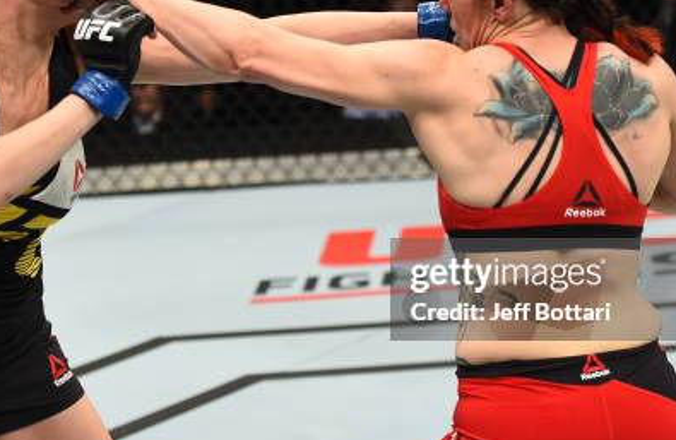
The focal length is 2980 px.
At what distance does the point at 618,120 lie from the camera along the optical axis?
13.4 feet

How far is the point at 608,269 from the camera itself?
13.7ft

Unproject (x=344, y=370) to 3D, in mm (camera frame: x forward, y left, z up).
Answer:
(8368, -19, -423)

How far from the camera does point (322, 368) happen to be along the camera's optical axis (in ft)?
27.6

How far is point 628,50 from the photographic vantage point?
424cm

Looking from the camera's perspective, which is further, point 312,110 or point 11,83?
point 312,110

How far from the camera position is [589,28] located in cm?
422

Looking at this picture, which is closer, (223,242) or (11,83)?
(11,83)

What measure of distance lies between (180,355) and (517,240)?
15.3 ft

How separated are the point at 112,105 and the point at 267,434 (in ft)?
10.8

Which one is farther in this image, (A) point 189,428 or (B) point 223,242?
(B) point 223,242

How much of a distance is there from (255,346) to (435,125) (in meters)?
4.76

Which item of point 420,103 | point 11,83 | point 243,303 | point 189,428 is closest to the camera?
point 420,103

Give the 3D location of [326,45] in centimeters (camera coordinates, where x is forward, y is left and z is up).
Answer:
(418, 2, 25)

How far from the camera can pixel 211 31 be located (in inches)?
168

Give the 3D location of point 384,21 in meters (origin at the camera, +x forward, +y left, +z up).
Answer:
(5.26, -0.08, 0.35)

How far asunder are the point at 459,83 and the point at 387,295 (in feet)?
18.7

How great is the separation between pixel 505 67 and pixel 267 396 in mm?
4015

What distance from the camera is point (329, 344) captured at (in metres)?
8.81

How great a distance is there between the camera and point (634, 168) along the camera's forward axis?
13.5 feet

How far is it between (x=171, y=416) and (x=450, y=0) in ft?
12.1

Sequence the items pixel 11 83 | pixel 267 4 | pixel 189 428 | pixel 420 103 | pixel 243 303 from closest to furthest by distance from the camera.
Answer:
pixel 420 103 → pixel 11 83 → pixel 189 428 → pixel 243 303 → pixel 267 4

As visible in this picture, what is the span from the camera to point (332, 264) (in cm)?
1050
